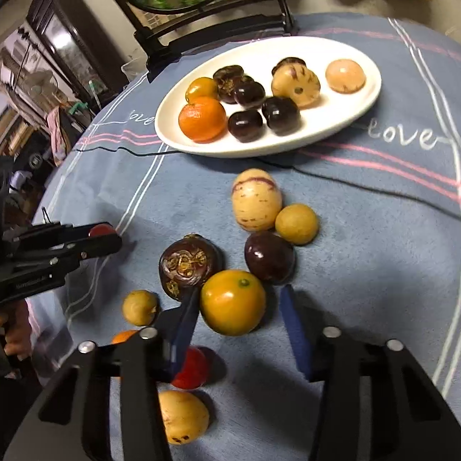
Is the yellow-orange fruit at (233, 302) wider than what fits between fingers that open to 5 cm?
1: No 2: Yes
1: No
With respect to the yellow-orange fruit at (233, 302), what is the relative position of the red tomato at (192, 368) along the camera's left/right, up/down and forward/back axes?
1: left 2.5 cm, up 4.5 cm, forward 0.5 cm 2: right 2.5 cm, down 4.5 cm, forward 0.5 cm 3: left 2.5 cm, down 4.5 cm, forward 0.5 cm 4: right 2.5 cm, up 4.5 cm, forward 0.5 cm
3: left 2.5 cm, down 4.5 cm, forward 0.5 cm
